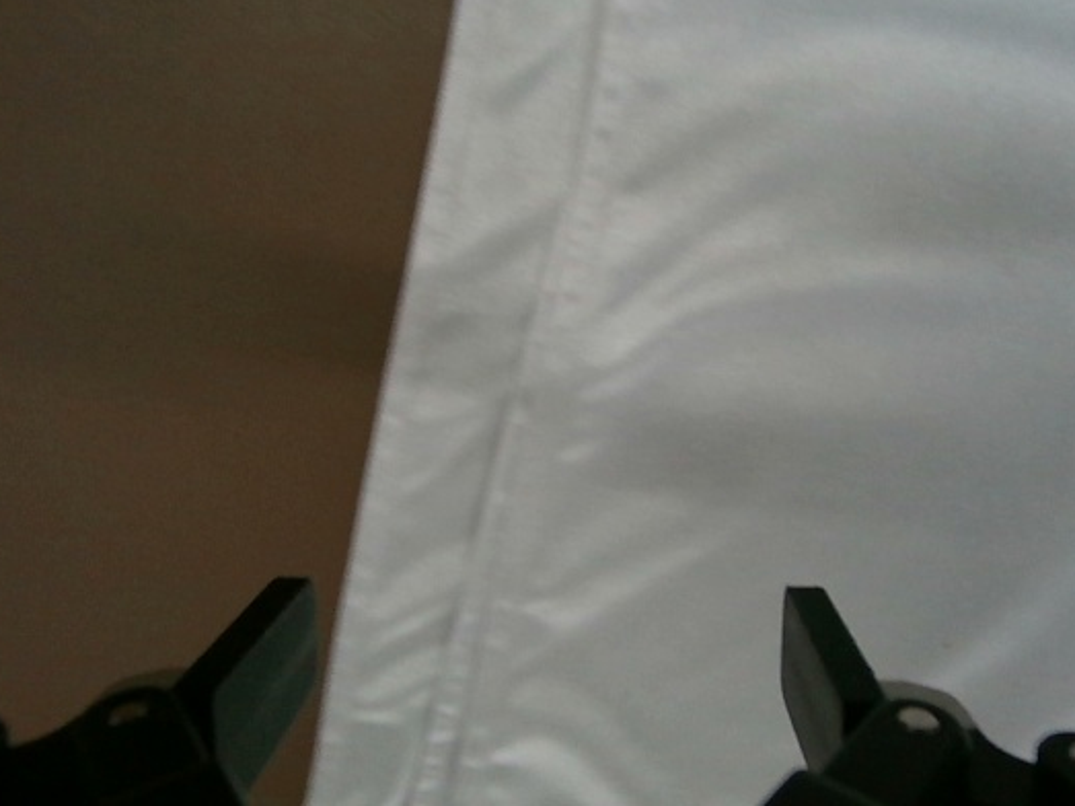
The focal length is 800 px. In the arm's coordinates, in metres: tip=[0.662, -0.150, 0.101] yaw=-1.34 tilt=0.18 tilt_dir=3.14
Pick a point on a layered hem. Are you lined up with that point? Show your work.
Layered hem: pixel (459, 360)
Spot straight below the gripper: (581, 429)
Error right in the picture: about -0.040 m
Error up in the picture: about 0.024 m
Picture right, in the arm's axes = (cos(yaw), sin(yaw)) = (cos(-1.34), sin(-1.34)) = (0.229, -0.973)
Picture up, in the arm's axes = (-sin(yaw), cos(yaw)) = (0.973, 0.229)
Move = error right * picture right + error up * picture up = -0.040 * (0.229, -0.973) + 0.024 * (0.973, 0.229) = (0.014, 0.044) m
Goal = tip + move = (0.662, -0.150) + (0.014, 0.044) = (0.676, -0.106) m
Distance to move = sqrt(0.014^2 + 0.044^2) = 0.046 m
Lined up (within 0.02 m)? 0.046 >= 0.02, so no
